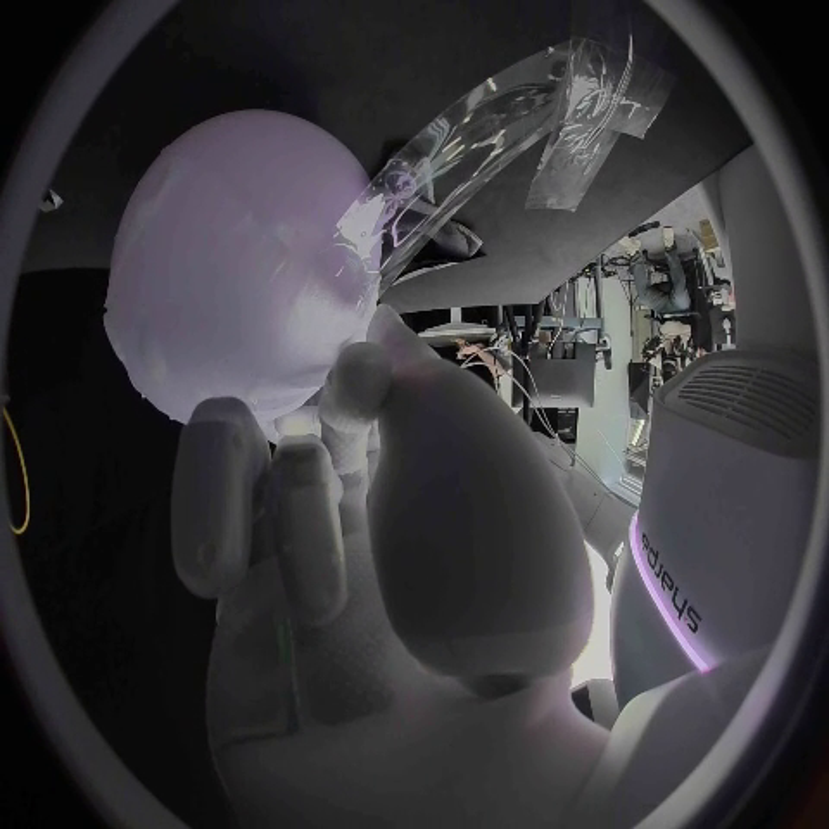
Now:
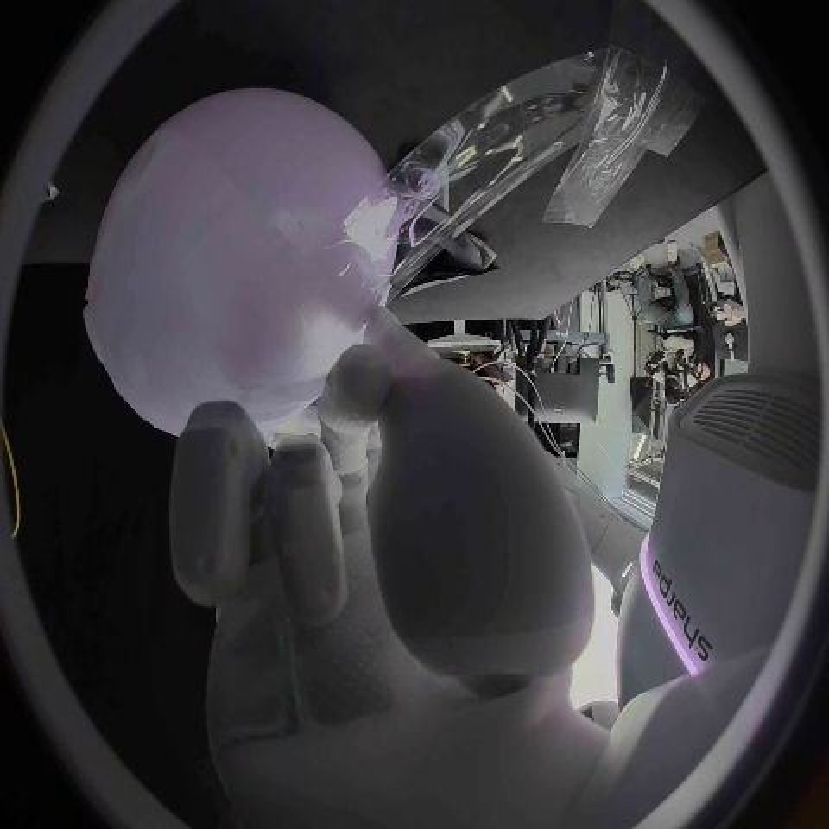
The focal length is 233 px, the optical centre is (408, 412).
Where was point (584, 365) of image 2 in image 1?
[580, 350]
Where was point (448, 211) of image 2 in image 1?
[434, 203]
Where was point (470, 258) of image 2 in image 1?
[456, 245]
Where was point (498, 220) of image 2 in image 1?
[482, 208]
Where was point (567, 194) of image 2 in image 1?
[546, 180]
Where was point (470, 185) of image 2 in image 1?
[456, 178]
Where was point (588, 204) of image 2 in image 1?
[568, 189]
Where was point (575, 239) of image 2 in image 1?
[559, 223]
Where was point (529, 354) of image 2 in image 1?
[523, 340]
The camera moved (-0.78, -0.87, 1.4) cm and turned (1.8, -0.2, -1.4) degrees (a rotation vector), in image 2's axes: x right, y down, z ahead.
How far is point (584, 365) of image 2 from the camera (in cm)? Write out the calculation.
Same point in image 1: (580, 350)
Lens distortion: too large to triangulate
Depth by eye ≈ 120.4 cm
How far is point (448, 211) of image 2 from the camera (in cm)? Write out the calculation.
Same point in image 1: (434, 203)
Lens distortion: too large to triangulate
Depth by eye ≈ 18.2 cm
